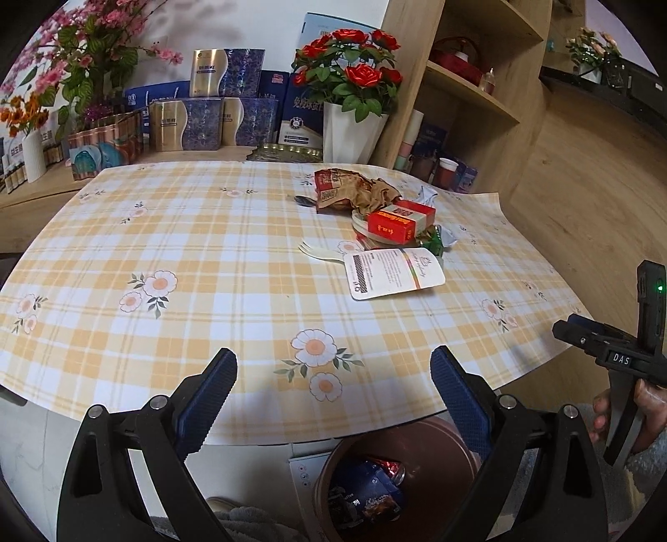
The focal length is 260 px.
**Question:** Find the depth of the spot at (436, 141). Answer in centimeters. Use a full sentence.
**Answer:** In camera coordinates, the spot at (436, 141) has a depth of 87.4 cm.

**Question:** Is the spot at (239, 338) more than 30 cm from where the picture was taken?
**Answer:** no

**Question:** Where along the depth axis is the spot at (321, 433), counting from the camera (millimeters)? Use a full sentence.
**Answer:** Measured from the camera, the spot at (321, 433) is 164 mm away.

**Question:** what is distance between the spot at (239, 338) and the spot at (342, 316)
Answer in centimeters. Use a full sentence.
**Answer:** The segment joining the spot at (239, 338) and the spot at (342, 316) has a length of 10.2 cm.

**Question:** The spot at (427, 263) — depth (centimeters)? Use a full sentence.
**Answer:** The camera is separated from the spot at (427, 263) by 28.8 cm.

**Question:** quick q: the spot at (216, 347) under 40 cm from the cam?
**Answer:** yes

